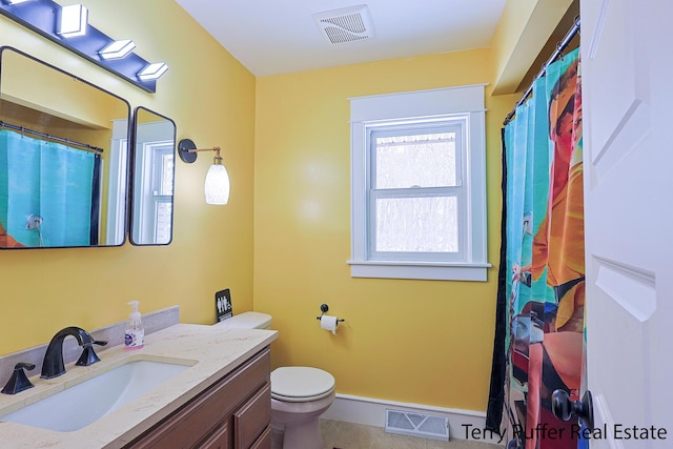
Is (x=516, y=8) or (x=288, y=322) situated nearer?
(x=516, y=8)

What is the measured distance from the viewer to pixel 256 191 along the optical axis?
7.93ft

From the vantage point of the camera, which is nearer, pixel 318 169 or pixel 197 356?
pixel 197 356

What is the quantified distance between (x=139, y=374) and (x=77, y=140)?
2.86 ft

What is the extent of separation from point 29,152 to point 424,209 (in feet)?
6.44

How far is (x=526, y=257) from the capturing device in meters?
1.41

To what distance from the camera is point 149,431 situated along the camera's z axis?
79 centimetres

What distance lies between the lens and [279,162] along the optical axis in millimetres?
2381

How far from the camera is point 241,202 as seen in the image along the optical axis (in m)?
2.25

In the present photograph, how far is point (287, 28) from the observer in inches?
74.2

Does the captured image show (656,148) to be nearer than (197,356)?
Yes

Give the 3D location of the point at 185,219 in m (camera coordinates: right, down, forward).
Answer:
(-0.80, -0.03, 1.71)

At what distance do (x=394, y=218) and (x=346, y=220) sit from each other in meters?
0.34

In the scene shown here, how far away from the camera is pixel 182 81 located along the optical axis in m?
1.69

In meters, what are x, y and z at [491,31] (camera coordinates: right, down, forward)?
(0.91, -1.14, 1.89)

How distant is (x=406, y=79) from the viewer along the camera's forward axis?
2.17 meters

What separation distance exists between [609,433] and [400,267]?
5.31 feet

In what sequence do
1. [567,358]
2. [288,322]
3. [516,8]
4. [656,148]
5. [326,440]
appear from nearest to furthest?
[656,148]
[567,358]
[516,8]
[326,440]
[288,322]

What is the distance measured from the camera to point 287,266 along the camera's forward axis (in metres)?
2.35

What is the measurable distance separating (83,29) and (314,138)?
55.3 inches

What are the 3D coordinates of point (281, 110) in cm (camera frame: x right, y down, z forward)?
(-41, -84, 239)

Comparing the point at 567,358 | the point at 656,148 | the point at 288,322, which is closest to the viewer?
the point at 656,148

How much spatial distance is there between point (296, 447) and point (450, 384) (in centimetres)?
101
